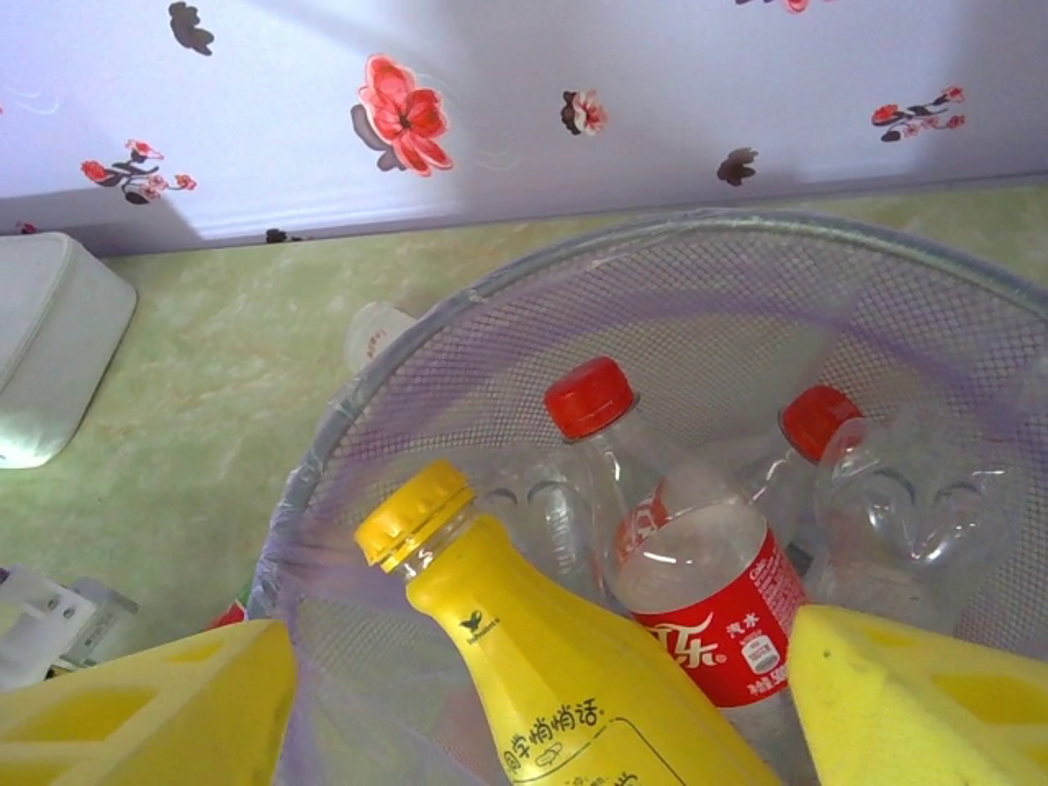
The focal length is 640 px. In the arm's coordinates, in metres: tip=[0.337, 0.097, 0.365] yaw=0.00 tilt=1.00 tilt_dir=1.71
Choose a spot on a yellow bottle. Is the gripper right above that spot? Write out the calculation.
Yellow bottle: at (557, 655)
Going straight down, the gripper lands at: (630, 712)
Gap right in the picture ≈ -0.020 m
Gap up in the picture ≈ 0.016 m
Picture right, in the arm's axes = (cos(yaw), sin(yaw)) = (cos(0.00), sin(0.00)) = (1.000, 0.000)
Picture up, in the arm's axes = (-sin(yaw), cos(yaw)) = (0.000, 1.000)
Move = gap right × picture right + gap up × picture up = -0.020 × (1.000, 0.000) + 0.016 × (0.000, 1.000) = (-0.020, 0.016) m
Target = tip + move = (0.337, 0.097) + (-0.020, 0.016) = (0.317, 0.113) m
Length of the move = √((-0.020)² + 0.016²) = 0.026 m
Lined up (within 0.02 m)? 0.026 ≥ 0.02, so no
